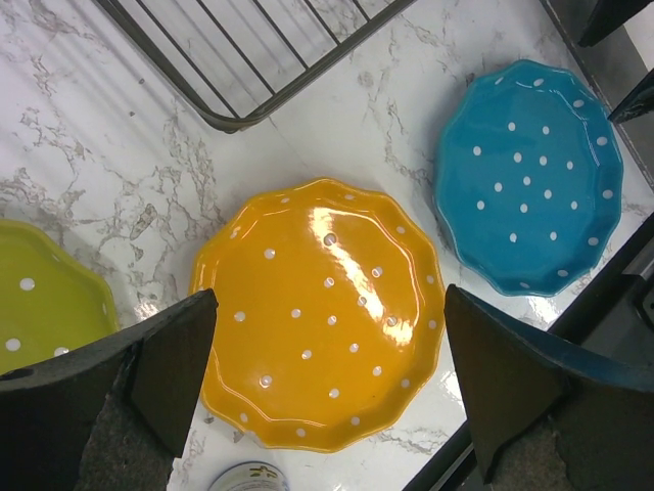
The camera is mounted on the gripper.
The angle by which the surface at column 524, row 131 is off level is 2°.
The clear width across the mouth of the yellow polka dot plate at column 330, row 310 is 183 mm.
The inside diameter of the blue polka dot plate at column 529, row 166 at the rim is 183 mm.
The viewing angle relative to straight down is 17°.
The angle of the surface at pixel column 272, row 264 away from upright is 88°.
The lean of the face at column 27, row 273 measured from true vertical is 87°.
